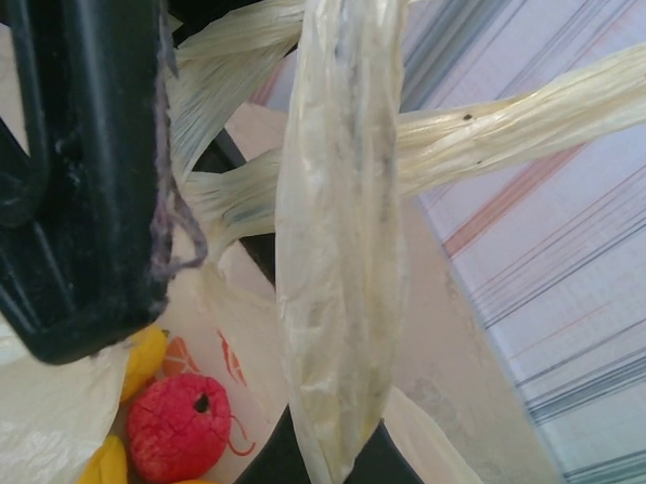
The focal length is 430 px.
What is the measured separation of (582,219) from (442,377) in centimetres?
26.7

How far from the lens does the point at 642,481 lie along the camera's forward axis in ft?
1.485

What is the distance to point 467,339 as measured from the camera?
55.9cm

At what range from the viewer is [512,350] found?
1.928ft

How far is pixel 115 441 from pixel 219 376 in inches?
4.21

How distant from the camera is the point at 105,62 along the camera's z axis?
3.5cm

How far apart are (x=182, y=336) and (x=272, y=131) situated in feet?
1.209

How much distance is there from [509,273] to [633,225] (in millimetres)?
163

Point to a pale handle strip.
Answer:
(339, 252)

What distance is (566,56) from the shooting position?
0.570 meters

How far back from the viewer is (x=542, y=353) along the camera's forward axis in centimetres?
55.2

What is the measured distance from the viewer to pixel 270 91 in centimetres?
73.2

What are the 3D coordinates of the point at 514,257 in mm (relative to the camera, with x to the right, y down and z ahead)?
(271, 21, 600)

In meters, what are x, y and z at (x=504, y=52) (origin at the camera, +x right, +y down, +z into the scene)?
(0.280, -0.293, 0.650)

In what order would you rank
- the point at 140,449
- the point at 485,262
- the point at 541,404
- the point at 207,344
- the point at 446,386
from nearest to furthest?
the point at 140,449 < the point at 207,344 < the point at 446,386 < the point at 541,404 < the point at 485,262

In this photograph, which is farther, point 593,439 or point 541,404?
point 541,404

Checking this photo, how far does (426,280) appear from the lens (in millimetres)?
594

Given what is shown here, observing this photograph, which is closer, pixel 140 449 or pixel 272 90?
pixel 140 449
